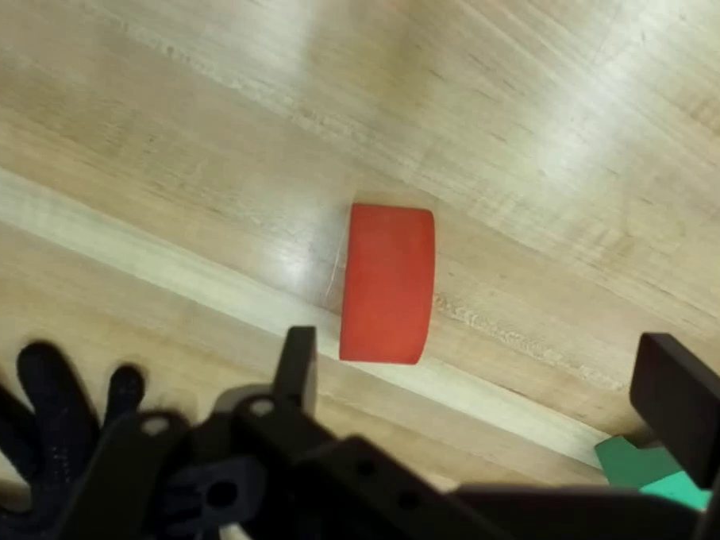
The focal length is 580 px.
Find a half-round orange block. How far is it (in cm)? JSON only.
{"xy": [390, 264], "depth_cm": 23.2}
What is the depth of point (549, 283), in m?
0.28
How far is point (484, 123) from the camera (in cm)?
23.8
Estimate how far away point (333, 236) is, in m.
0.27
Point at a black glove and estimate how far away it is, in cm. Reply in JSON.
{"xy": [48, 441], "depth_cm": 31.7}
